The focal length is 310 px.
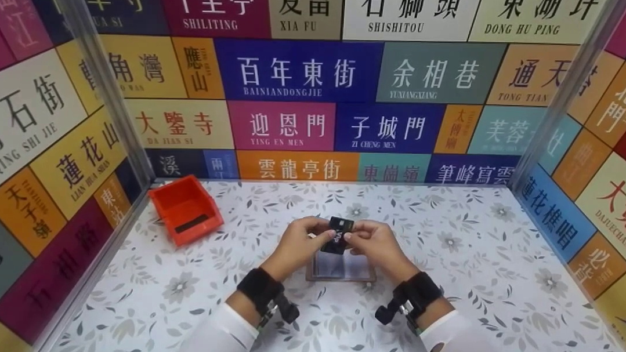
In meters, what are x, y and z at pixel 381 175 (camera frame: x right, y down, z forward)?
(0.228, 0.000, 1.009)

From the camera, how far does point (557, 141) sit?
84.6 centimetres

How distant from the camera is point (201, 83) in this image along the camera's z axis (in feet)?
2.72

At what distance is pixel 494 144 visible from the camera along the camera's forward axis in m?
0.93

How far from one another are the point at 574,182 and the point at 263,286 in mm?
829

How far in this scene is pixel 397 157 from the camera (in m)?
0.97

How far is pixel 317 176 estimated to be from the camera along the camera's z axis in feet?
3.33

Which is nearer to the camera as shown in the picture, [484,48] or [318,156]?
[484,48]

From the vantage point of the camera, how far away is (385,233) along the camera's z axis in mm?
632

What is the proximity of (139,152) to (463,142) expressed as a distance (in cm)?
100.6

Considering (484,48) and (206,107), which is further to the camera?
(206,107)

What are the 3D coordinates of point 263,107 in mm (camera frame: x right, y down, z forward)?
(-142, -194, 876)

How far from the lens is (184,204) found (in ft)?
2.78

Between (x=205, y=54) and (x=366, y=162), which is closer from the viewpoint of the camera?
(x=205, y=54)

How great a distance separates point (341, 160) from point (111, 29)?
0.69 metres

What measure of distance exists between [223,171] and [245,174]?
74mm

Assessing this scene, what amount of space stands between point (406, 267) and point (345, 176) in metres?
0.47

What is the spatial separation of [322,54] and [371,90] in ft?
0.54

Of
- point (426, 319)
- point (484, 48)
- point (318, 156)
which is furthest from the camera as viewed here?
point (318, 156)

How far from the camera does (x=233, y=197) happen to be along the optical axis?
3.038 feet

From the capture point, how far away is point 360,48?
2.465 ft

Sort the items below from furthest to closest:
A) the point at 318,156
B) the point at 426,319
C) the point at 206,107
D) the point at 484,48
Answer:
the point at 318,156, the point at 206,107, the point at 484,48, the point at 426,319

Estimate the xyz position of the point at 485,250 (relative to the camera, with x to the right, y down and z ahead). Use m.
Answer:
(0.445, 0.191, 0.779)
